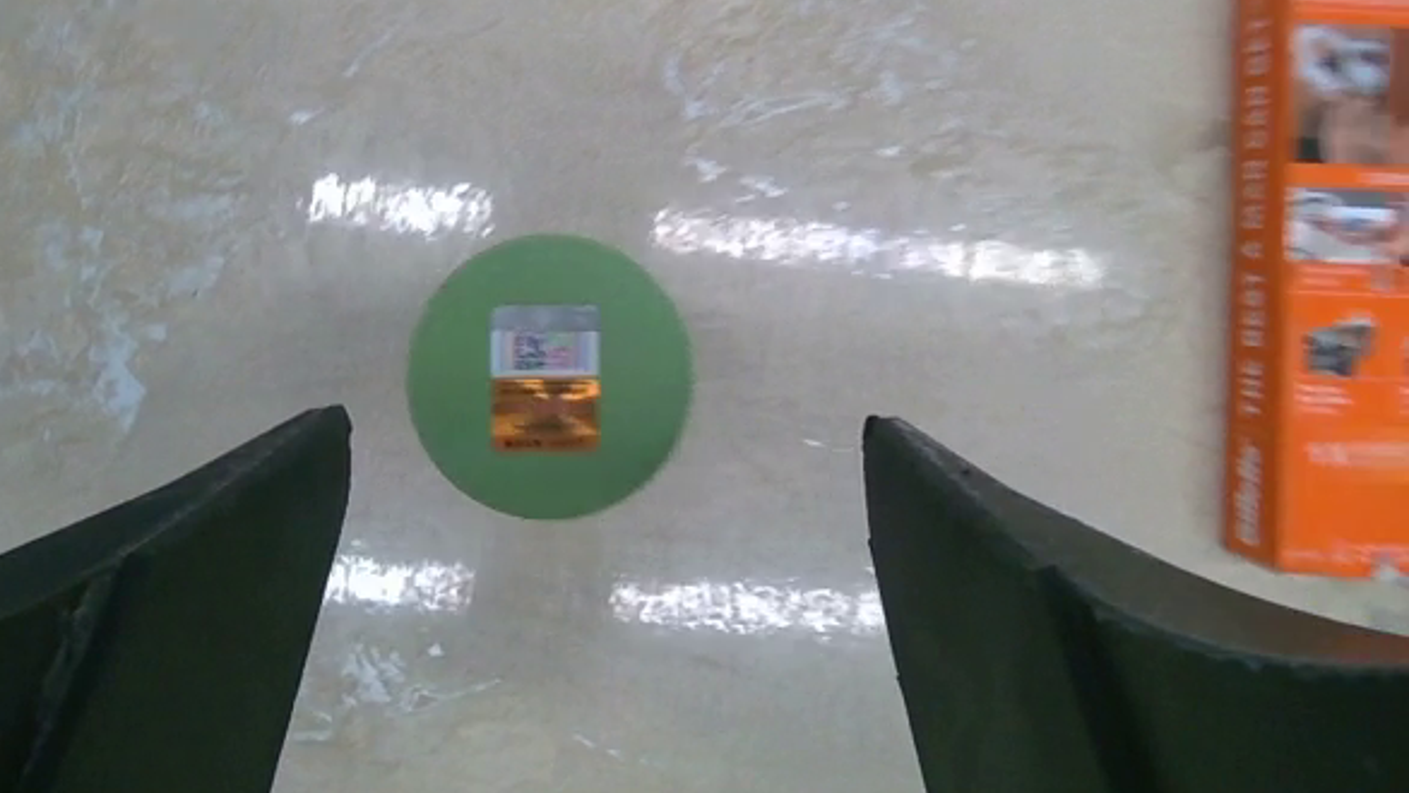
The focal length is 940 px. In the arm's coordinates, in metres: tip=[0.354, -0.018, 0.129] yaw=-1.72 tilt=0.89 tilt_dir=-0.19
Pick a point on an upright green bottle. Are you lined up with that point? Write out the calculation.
Upright green bottle: pixel (549, 378)
Going straight down, the gripper lands at: (602, 424)
Error right in the picture ≈ -0.008 m
Error up in the picture ≈ 0.008 m
Picture right, in the arm's axes = (cos(yaw), sin(yaw)) = (cos(-1.72), sin(-1.72)) = (-0.149, -0.989)
Picture up, in the arm's axes = (-sin(yaw), cos(yaw)) = (0.989, -0.149)
Move = error right · picture right + error up · picture up = -0.008 · (-0.149, -0.989) + 0.008 · (0.989, -0.149) = (0.009, 0.007) m
Target = tip + move = (0.354, -0.018) + (0.009, 0.007) = (0.363, -0.011) m
Distance to move = √(0.009² + 0.007²) = 0.011 m
Lined up (within 0.02 m)? 0.011 < 0.02, so yes
